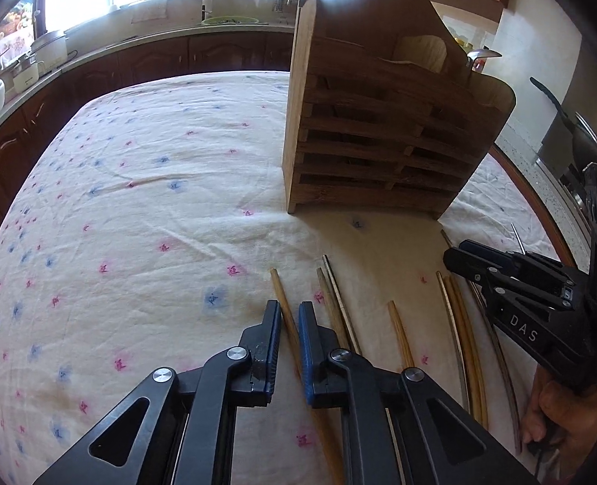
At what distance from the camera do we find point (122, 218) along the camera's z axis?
142 millimetres

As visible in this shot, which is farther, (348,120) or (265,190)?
(265,190)

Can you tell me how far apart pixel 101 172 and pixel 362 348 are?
10.09 inches

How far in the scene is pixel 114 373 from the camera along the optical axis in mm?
86

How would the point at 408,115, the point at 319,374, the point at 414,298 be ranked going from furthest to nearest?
the point at 414,298, the point at 408,115, the point at 319,374

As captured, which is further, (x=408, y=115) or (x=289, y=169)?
(x=289, y=169)

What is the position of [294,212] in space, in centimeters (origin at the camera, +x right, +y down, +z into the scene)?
(-0.3, -2.1, 16.9)

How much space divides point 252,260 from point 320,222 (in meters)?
0.055

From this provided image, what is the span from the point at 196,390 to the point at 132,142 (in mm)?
247

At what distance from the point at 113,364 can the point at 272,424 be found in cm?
8.9

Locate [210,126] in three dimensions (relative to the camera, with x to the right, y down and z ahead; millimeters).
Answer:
(-92, -123, 223)

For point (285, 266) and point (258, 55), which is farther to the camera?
point (258, 55)

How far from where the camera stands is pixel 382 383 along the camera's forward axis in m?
0.071

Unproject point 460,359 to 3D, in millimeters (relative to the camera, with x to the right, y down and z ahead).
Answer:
(110, 77, 122)

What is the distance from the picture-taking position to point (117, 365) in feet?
0.292

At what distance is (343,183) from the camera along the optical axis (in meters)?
0.156

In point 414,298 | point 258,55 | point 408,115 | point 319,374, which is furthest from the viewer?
point 258,55

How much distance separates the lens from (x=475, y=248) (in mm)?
156

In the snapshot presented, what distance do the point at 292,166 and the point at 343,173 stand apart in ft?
0.105

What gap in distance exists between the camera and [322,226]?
0.543 feet

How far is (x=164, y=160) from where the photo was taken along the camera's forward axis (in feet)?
0.601

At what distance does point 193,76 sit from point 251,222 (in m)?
0.340

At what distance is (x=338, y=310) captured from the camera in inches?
5.20
